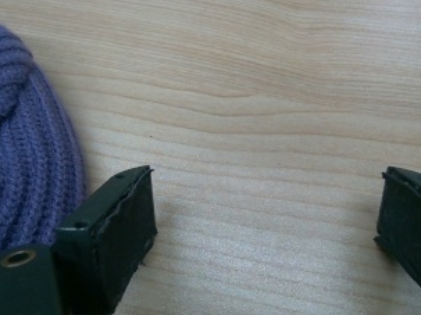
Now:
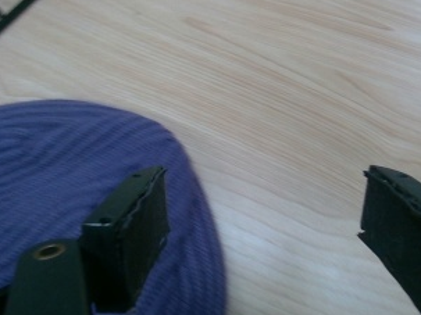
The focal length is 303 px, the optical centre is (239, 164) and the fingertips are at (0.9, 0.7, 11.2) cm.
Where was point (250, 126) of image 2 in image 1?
[126, 27]
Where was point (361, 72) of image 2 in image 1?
out of view
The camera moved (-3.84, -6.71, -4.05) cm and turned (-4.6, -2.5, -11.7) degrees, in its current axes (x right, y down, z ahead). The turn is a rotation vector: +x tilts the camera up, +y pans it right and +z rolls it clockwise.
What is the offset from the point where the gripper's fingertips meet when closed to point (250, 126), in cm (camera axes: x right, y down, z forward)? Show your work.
Match in image 1: (126, 27)
Lens distortion: small
Corrected for the turn = (126, 27) rotated by (4.6, 2.5, 11.7) degrees = (170, -21)
Shift in y = -21 − 126 = -147 px
Pixels from centre = -21 − 164 = -185 px
Depth = (focal length × move down − pixels from centre × move ahead) / shift = (303 × (-6.71) − (-185) × (-4.05)) / (-147) = (-2033.13 − 749.25) / (-147) = -2782.38 / (-147) = 18.9 cm
Right of the camera = (x − centre x) × depth / focal length = (250 − 239) × 18.9 / 303 = 0.7 cm
Down from the camera = (y − centre y) × depth / focal length = (126 − 164) × 18.9 / 303 = -2.4 cm
From the fingertips = (right, down, depth) − fingertips = (0.7, -2.4, 18.9) − (0.9, 0.7, 11.2) = (-0.2, -3.1, 7.7) cm
Would closing now pinch that exact spot? no
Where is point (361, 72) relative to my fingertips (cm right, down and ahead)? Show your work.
Match in image 1: out of view, so can't triangulate
Depth by eye ≈ 20.6 cm
Right of the camera = (x − centre x) × depth / focal length = (361 − 239) × 20.6 / 303 = 8.3 cm
Down from the camera = (y − centre y) × depth / focal length = (72 − 164) × 20.6 / 303 = -6.3 cm
From the fingertips = (right, down, depth) − fingertips = (8.3, -6.3, 20.6) − (0.9, 0.7, 11.2) = (7.4, -7.0, 9.4) cm
Would closing now pinch that exact spot? no
